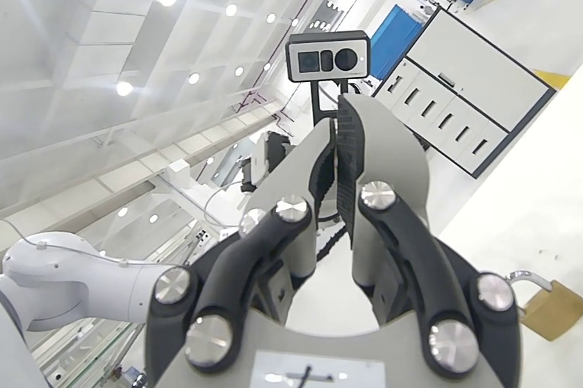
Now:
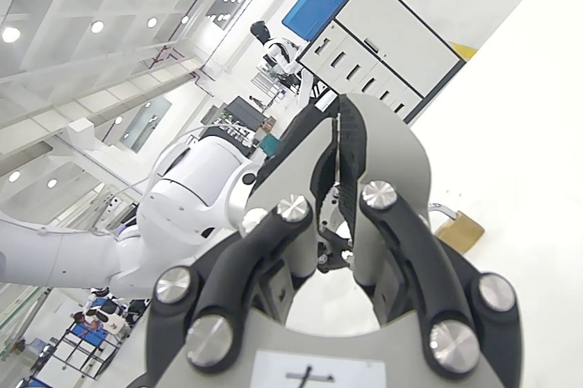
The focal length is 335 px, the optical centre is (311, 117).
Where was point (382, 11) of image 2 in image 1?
[455, 44]
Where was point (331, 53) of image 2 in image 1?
[405, 91]
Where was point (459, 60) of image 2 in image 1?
[548, 88]
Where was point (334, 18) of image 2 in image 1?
[406, 55]
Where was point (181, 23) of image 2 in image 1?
[263, 70]
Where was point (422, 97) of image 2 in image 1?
[507, 132]
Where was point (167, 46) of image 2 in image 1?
[252, 92]
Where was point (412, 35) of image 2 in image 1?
[494, 65]
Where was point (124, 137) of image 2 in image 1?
[215, 176]
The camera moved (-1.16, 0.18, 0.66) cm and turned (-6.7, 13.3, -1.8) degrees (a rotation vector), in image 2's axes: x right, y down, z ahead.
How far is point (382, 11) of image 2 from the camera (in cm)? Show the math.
In image 1: (455, 44)
Lens distortion: small
With the camera's turn undone = (455, 44) rotated by (6.7, -13.3, 1.8) degrees = (375, 11)
Disparity in x = 375 - 382 = -7 px, too small to triangulate
Depth ~ 227.5 cm
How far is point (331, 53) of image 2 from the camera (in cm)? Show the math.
In image 1: (405, 91)
Lens distortion: small
With the camera's turn undone = (405, 91) rotated by (6.7, -13.3, 1.8) degrees = (327, 54)
Disparity in x = 327 - 331 = -4 px, too small to triangulate
Depth ~ 234.5 cm
